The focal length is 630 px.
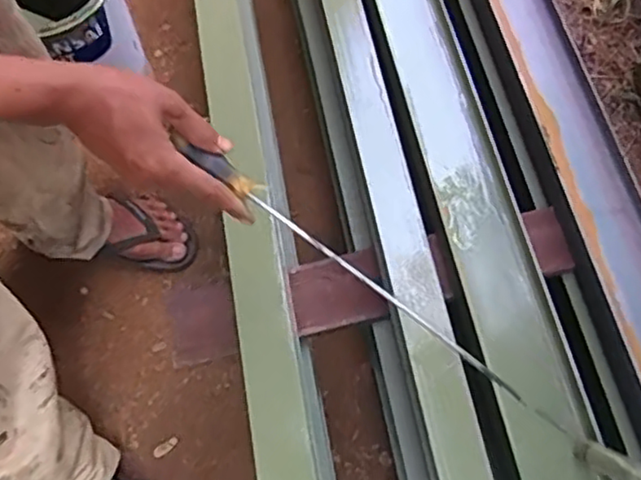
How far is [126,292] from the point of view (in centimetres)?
107.8

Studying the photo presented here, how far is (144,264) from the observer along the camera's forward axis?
1.09 meters

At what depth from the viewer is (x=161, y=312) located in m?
1.06

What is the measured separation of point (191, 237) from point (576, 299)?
628 millimetres

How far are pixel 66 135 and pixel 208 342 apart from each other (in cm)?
28.7

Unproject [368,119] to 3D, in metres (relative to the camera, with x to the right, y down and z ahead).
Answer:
(0.060, -0.148, 0.765)

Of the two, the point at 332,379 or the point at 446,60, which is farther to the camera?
the point at 332,379

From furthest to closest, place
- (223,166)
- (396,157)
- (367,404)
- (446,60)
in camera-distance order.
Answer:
(367,404), (446,60), (396,157), (223,166)

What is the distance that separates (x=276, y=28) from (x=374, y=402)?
75.6 cm

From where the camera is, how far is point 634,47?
116.6 cm

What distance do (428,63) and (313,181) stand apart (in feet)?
1.11

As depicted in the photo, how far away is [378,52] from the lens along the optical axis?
2.747 ft

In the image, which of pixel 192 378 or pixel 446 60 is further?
pixel 192 378

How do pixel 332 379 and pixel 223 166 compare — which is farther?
pixel 332 379

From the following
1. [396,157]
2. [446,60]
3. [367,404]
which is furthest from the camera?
[367,404]

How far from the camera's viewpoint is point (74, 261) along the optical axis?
1090mm

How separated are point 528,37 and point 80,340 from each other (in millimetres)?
827

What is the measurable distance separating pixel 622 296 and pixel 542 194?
170 millimetres

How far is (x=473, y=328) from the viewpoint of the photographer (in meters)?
0.72

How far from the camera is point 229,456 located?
0.97 m

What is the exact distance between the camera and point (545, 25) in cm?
90.2

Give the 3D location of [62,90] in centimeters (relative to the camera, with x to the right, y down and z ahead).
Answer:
(-18.3, -10.9, 48.1)

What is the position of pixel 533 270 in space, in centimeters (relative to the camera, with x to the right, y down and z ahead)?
(26.1, 3.7, 75.1)
